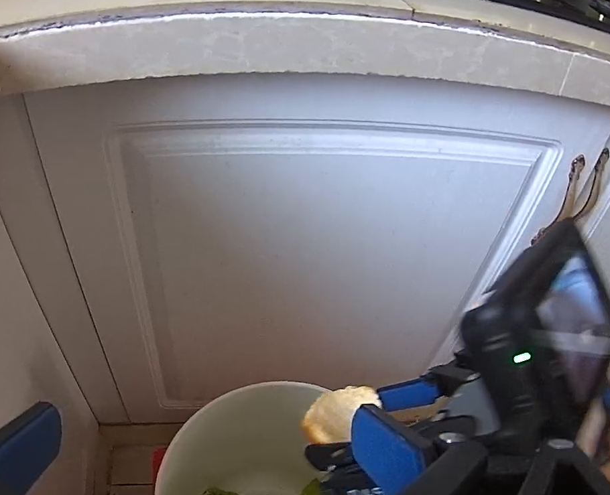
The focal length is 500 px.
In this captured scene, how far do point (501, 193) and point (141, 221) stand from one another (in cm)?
37.8

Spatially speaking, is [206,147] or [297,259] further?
[297,259]

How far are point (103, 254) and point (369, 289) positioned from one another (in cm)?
31.3

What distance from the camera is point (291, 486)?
639 millimetres

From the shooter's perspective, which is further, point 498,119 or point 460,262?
point 460,262

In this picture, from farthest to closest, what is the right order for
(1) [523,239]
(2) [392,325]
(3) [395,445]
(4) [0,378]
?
(2) [392,325]
(1) [523,239]
(4) [0,378]
(3) [395,445]

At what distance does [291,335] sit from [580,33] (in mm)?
503

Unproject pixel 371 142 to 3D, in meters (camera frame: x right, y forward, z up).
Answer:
(0.062, 0.443, 0.094)

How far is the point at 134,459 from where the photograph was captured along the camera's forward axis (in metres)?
0.81

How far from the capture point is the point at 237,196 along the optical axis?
0.47 m

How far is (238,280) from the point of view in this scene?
55.9 centimetres

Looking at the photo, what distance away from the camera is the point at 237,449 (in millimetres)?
568

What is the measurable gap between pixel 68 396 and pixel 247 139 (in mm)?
463

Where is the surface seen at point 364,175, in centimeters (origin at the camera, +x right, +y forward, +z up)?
(5.8, 47.0, 6.8)

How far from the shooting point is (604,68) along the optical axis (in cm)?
36.2

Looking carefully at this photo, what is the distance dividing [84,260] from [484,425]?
1.427ft

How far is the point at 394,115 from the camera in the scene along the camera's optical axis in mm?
423

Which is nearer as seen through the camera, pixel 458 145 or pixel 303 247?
pixel 458 145

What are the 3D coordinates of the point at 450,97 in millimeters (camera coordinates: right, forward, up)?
(132, 415, 132)

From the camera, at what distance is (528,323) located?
166 millimetres

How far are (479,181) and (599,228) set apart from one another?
0.849 ft

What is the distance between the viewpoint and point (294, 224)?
0.51m

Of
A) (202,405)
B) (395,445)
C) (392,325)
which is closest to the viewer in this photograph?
(395,445)
